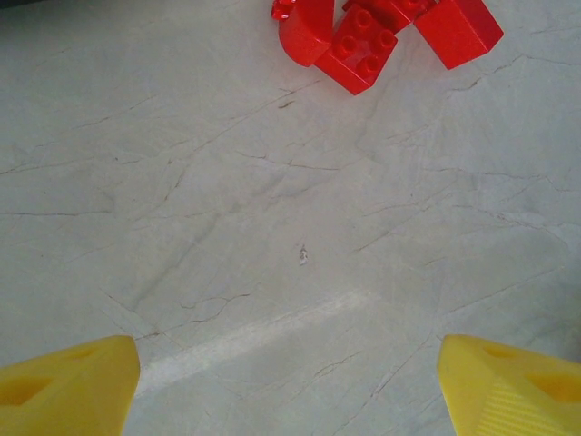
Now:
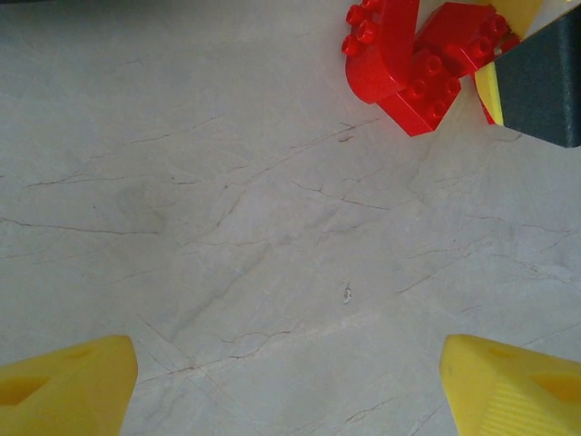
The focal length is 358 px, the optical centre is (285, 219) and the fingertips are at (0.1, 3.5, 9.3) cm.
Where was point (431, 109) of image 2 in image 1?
[365, 64]
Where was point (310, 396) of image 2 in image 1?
[276, 354]
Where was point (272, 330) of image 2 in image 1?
[231, 294]
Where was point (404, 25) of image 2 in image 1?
out of view
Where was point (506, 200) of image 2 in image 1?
[464, 150]
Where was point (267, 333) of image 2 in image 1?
[226, 297]
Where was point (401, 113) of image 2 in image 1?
[338, 72]
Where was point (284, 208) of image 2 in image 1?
[230, 177]
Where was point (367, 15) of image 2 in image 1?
out of view
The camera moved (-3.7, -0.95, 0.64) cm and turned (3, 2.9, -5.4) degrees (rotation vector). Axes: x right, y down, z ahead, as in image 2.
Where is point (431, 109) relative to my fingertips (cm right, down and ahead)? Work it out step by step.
In image 1: (365, 64)
Lens distortion: small
With the camera's turn undone = (365, 64) rotated by (-3, -2.9, 5.4) degrees = (358, 94)
Shift in x = 358 - 431 = -73 px
Pixels from centre = 358 - 285 = 73 px
Depth = (focal length × move right - pixels from centre × move ahead) / shift = (358 × (-3.7) - 73 × 0.64) / (-73) = (-1324.6 - 46.72) / (-73) = -1371.32 / (-73) = 18.8 cm
Right of the camera = (x - centre x) × depth / focal length = (431 - 285) × 18.8 / 358 = 7.7 cm
Down from the camera = (y - centre y) × depth / focal length = (109 - 219) × 18.8 / 358 = -5.8 cm
Offset = (right, down, depth) - fingertips = (7.7, -5.8, 18.8) - (0.1, 3.5, 9.3) = (7.6, -9.3, 9.5) cm
Between the fingers? no
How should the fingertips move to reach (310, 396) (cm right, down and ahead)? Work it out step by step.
In image 1: (276, 354)
Lens distortion: small
With the camera's turn undone = (276, 354) rotated by (-3, -2.9, 5.4) degrees = (244, 374)
Shift in x = 244 - 310 = -66 px
Pixels from centre = 244 - 285 = -41 px
Depth = (focal length × move right - pixels from centre × move ahead) / shift = (358 × (-3.7) - (-41) × 0.64) / (-66) = (-1324.6 - (-26.24)) / (-66) = -1298.36 / (-66) = 19.7 cm
Right of the camera = (x - centre x) × depth / focal length = (310 - 285) × 19.7 / 358 = 1.4 cm
Down from the camera = (y - centre y) × depth / focal length = (396 - 219) × 19.7 / 358 = 9.7 cm
Offset = (right, down, depth) - fingertips = (1.4, 9.7, 19.7) - (0.1, 3.5, 9.3) = (1.3, 6.2, 10.4) cm
Between the fingers? no
